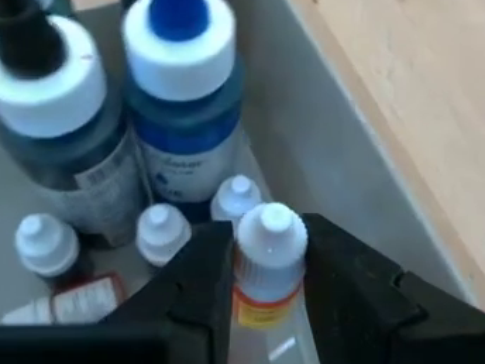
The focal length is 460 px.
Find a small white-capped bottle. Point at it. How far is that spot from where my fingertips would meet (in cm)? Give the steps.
Where the fingertips would meet: at (266, 231), depth ≈ 10.9 cm
Small white-capped bottle: at (165, 229), depth ≈ 13.9 cm
Forward = object depth - fingertip depth = 13.9 - 10.9 = 3.0 cm
Right of the fingertips ≈ -2.8 cm
Down from the fingertips ≈ 0.4 cm
Total distance = √(forward² + right² + down²) = √(3.0² + (-2.8)² + 0.4²) = 4.1 cm
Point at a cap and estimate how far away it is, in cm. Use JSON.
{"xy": [45, 236], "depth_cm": 13.7}
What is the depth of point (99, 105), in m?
0.11
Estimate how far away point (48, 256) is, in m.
0.14
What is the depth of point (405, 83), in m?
0.23
